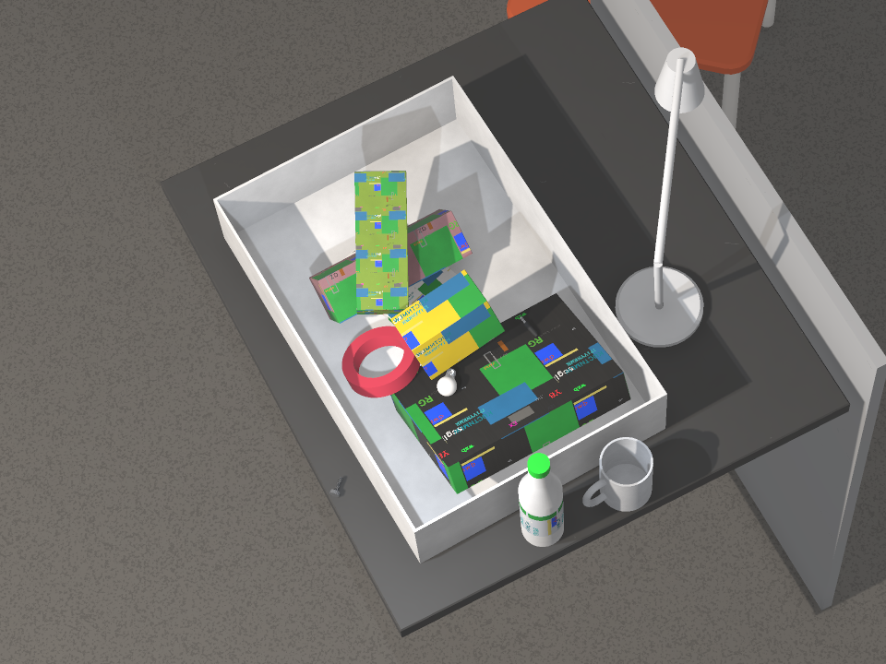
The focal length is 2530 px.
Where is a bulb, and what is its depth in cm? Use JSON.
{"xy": [448, 383], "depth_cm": 352.8}
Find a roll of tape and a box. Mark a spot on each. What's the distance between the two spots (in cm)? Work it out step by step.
Roll of tape: pixel (385, 381), depth ≈ 356.3 cm
Box: pixel (513, 395), depth ≈ 351.7 cm
Gap across the image ≈ 18.0 cm
Depth gap = 356.3 - 351.7 = 4.6 cm
Straight-line distance = √(gap across the image² + depth gap²) = √(18.0² + 4.6²) = 18.6 cm
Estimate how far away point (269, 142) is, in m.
3.84
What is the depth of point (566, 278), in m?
3.69
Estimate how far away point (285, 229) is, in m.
3.77
